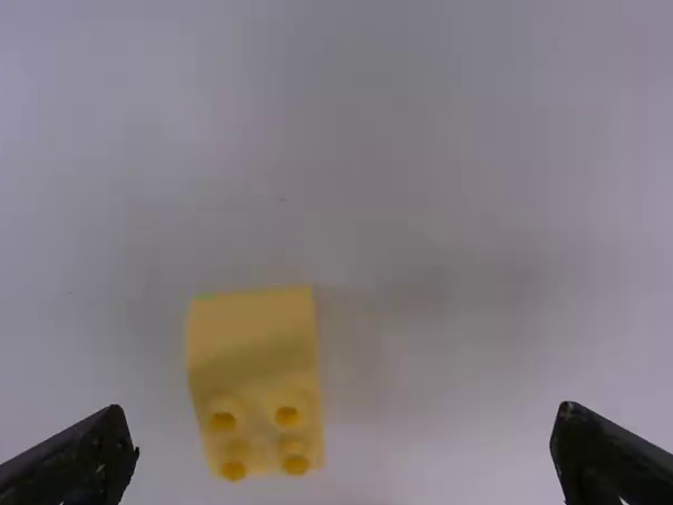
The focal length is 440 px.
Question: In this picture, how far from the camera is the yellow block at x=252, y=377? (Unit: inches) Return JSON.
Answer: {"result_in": 3.9}

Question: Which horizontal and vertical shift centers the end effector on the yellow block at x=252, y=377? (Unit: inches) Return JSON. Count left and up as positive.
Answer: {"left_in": 0.8, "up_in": 0.3}

